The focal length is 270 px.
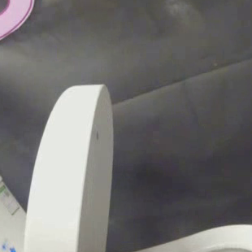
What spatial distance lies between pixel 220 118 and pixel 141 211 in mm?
370

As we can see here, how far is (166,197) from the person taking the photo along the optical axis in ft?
2.370

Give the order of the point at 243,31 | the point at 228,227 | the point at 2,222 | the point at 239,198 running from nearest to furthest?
the point at 2,222 < the point at 228,227 < the point at 243,31 < the point at 239,198

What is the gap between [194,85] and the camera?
65.2 centimetres

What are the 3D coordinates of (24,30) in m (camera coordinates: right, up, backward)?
(-0.263, 0.318, -0.667)

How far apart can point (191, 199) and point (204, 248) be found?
0.274m

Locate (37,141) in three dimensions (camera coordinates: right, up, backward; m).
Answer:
(-0.252, -0.049, -0.730)

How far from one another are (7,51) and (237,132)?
67.0 cm

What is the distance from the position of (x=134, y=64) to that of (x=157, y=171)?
0.325m

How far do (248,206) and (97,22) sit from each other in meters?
0.709

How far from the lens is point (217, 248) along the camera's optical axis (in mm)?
430

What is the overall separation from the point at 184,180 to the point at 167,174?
0.051 meters

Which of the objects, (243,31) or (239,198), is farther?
(239,198)

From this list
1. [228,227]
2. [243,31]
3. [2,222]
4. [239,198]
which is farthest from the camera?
[239,198]

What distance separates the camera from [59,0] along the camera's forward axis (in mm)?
638

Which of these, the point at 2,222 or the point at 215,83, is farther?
the point at 215,83

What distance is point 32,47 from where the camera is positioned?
0.676m

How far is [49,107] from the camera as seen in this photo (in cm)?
70.6

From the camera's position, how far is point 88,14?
0.642 meters

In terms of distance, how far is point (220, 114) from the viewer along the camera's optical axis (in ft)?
2.156

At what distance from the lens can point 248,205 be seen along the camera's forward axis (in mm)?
697

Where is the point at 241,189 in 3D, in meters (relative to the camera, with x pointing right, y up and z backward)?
(0.335, -0.185, -0.691)

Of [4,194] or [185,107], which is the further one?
[185,107]
